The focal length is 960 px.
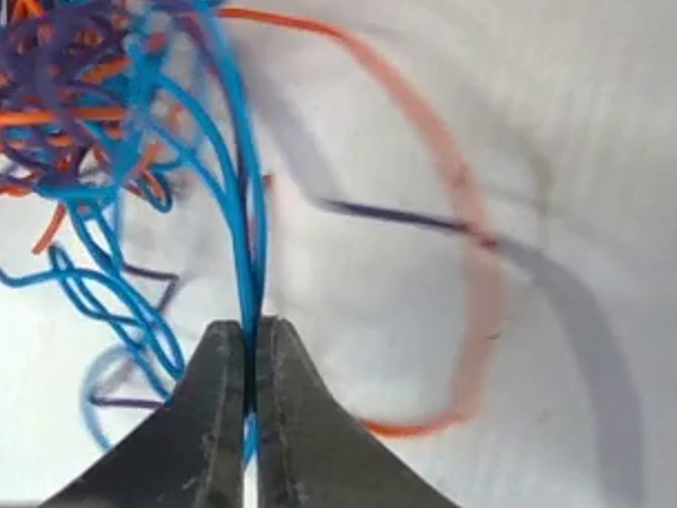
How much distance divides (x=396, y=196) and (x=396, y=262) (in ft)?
0.04

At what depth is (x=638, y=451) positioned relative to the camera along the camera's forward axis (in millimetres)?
171

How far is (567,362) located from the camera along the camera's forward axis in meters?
0.18

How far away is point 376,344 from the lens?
19.8 cm

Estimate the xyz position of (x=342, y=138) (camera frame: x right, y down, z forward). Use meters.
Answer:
(0.000, -0.025, 0.199)

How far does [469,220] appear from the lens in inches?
7.28

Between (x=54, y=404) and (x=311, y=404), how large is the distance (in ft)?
0.56

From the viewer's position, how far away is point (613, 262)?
17.1 cm

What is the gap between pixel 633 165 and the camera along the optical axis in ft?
0.55

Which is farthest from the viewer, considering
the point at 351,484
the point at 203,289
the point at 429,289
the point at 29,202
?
the point at 29,202

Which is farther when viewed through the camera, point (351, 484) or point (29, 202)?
point (29, 202)

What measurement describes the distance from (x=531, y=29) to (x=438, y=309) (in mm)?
56

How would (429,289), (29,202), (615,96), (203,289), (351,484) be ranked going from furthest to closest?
(29,202)
(203,289)
(429,289)
(615,96)
(351,484)

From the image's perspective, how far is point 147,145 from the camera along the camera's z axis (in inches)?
8.15

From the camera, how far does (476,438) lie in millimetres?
188

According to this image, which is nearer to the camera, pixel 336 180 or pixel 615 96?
pixel 615 96

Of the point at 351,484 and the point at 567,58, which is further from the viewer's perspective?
the point at 567,58

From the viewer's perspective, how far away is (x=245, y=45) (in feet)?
0.69

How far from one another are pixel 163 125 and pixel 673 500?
0.12 meters

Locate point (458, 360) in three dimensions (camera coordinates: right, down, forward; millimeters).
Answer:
(22, 20, 189)

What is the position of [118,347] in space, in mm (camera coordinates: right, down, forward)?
(-57, 23, 240)

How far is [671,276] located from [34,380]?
17.1cm

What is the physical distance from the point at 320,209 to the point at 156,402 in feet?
0.23
